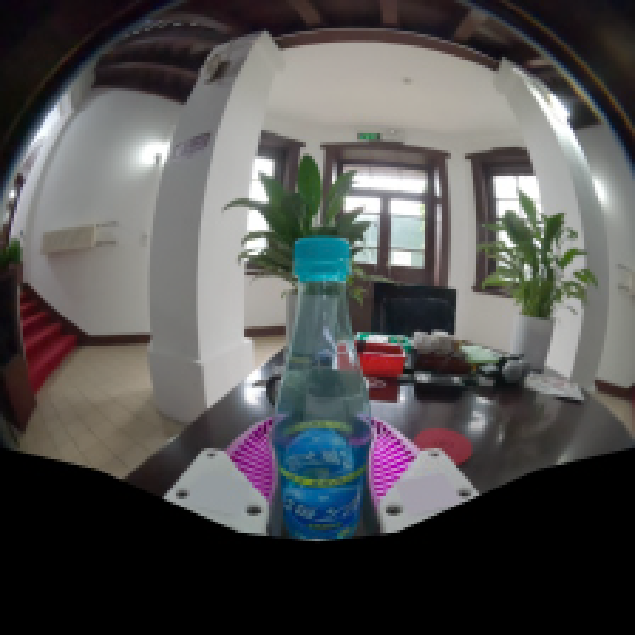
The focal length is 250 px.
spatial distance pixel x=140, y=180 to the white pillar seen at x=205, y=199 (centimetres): 226
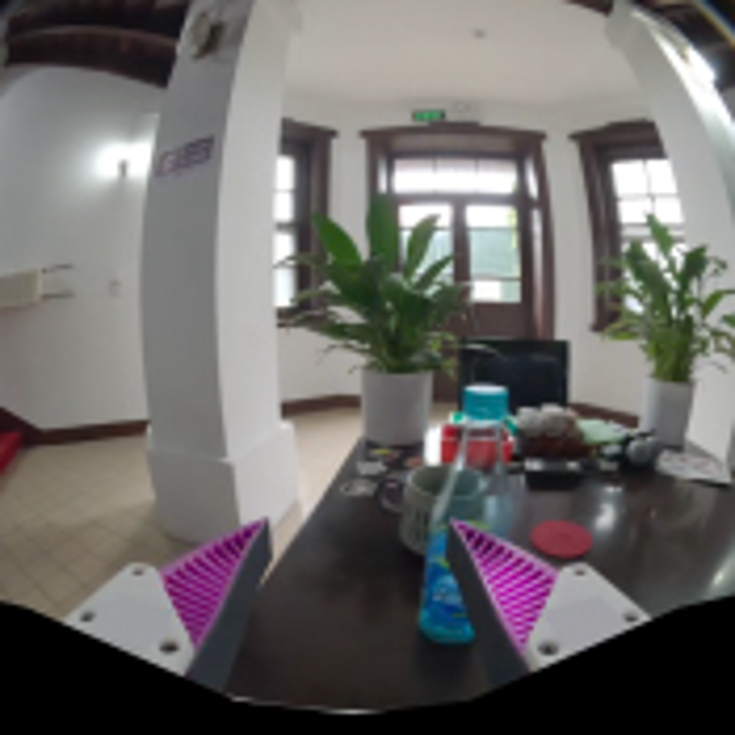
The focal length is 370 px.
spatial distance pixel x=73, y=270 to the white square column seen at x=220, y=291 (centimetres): 218
